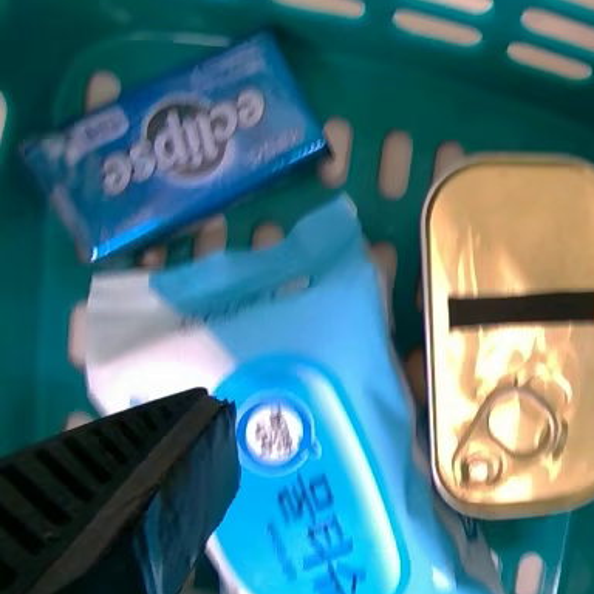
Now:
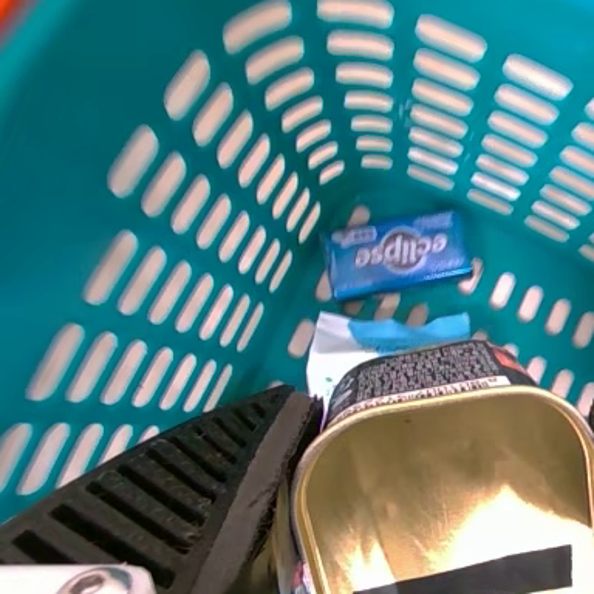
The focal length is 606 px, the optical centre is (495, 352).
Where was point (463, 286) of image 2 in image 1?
[326, 176]
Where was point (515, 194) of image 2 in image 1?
out of view
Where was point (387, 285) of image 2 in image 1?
[188, 211]
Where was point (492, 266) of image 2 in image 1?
[364, 126]
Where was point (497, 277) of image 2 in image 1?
[379, 144]
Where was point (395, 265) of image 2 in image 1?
[181, 171]
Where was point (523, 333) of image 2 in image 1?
hidden
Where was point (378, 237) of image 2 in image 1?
[131, 126]
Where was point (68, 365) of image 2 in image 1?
out of view
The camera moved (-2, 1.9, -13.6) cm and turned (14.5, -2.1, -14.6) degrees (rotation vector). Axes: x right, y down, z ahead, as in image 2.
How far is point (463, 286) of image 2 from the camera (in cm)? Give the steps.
Same point in image 1: (326, 176)
Lens distortion: small
Corrected for the turn = (326, 176) rotated by (-14.5, 2.1, 14.6) degrees = (385, 302)
Shift in x = 385 - 463 = -78 px
Pixels from centre = 385 - 495 = -110 px
Depth = (focal length * move right - pixels from centre * move ahead) / shift = (606 * (-2) - (-110) * (-13.6)) / (-78) = (-1212 - 1496) / (-78) = -2708 / (-78) = 34.7 cm
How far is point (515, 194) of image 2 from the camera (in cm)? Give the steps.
Same point in image 1: out of view, so can't triangulate
Depth ~ 30.6 cm
